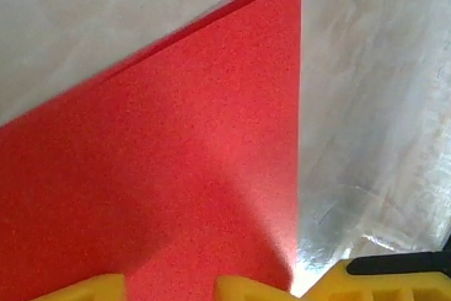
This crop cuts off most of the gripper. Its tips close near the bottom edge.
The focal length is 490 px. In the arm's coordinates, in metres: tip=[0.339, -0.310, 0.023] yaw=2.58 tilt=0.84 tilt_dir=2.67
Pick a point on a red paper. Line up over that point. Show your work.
Red paper: at (152, 173)
Spot straight below the gripper: (141, 280)
Error right in the picture ≈ 0.004 m
Error up in the picture ≈ 0.024 m
Picture right, in the arm's axes = (cos(yaw), sin(yaw)) = (cos(2.58), sin(2.58)) = (-0.846, 0.533)
Picture up, in the arm's axes = (-sin(yaw), cos(yaw)) = (-0.533, -0.846)
Move = error right × picture right + error up × picture up = 0.004 × (-0.846, 0.533) + 0.024 × (-0.533, -0.846) = (-0.016, -0.018) m
Target = tip + move = (0.339, -0.310) + (-0.016, -0.018) = (0.323, -0.328) m
Length of the move = √((-0.016)² + (-0.018)²) = 0.024 m
Lined up already (within 0.02 m)? 0.024 ≥ 0.02, so no
